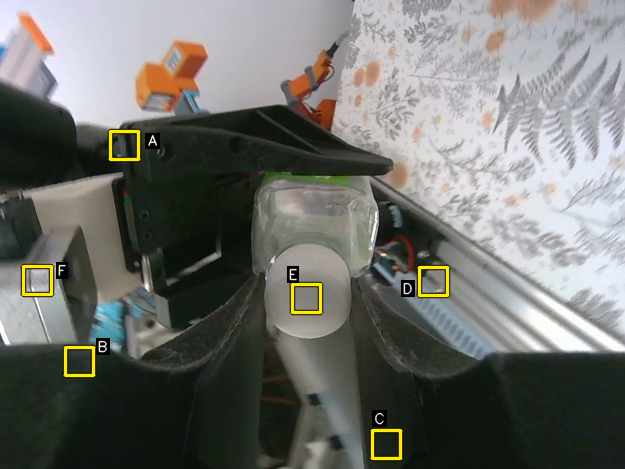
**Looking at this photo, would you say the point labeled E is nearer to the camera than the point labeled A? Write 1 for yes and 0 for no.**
1

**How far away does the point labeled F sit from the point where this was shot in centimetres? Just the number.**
13.0

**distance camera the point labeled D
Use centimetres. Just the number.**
51.5

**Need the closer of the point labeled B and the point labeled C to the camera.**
point labeled B

